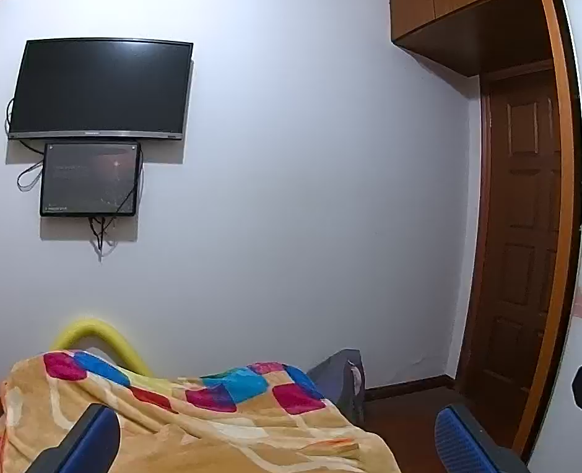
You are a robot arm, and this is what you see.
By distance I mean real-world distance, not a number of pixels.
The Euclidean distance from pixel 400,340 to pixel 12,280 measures 2.00 m.
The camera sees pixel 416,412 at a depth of 1.89 m.
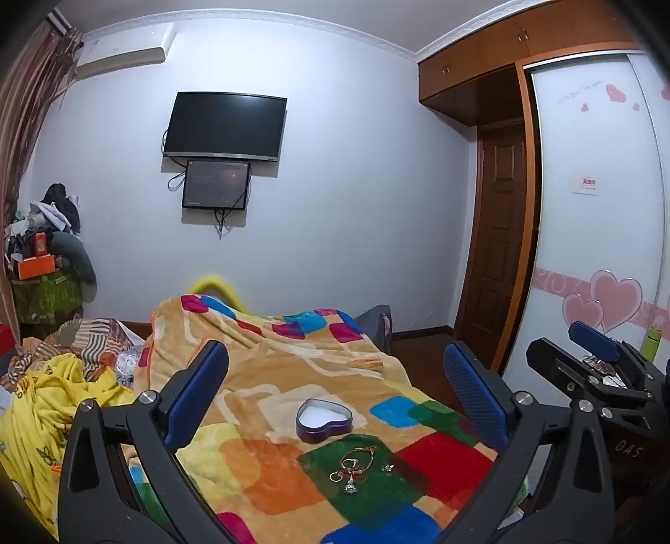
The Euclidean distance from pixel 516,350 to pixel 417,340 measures 1.16 m.
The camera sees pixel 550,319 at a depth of 0.89 m.
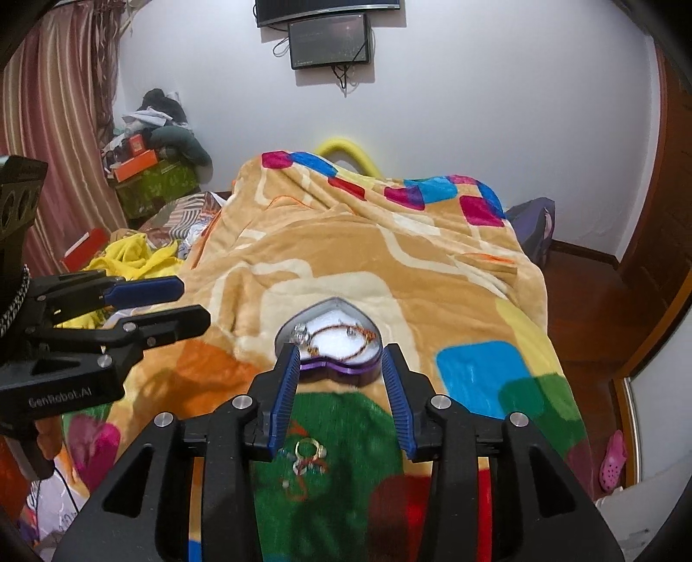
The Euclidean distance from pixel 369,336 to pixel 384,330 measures 0.04 m.
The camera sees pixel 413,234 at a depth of 0.55 m.
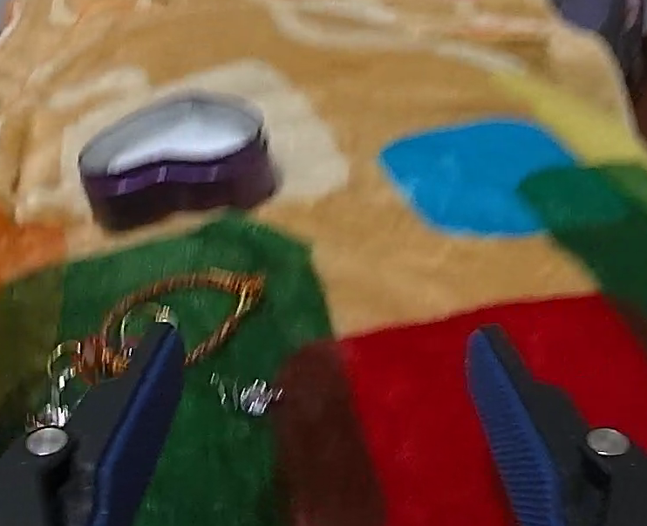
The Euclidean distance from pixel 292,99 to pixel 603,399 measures 0.27 m.
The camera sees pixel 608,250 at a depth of 0.22 m.
